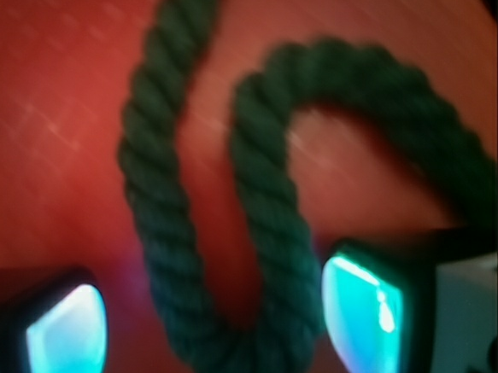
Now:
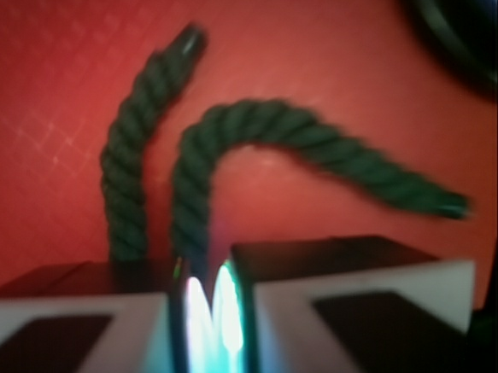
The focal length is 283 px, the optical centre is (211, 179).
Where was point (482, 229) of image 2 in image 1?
out of view
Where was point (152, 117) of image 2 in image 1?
moved
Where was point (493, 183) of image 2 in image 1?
out of view
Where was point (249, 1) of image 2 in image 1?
out of view
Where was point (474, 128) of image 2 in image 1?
out of view
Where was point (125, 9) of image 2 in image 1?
out of view
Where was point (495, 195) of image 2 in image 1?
out of view
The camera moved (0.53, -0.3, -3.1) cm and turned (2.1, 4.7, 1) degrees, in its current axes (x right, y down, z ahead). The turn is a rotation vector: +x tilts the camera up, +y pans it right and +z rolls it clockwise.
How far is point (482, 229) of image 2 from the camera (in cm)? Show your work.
Match in image 1: out of view, so can't triangulate
Depth ~ 9.0 cm
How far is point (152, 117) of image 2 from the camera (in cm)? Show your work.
Match in image 1: it moved, so can't triangulate
Depth ~ 8.6 cm
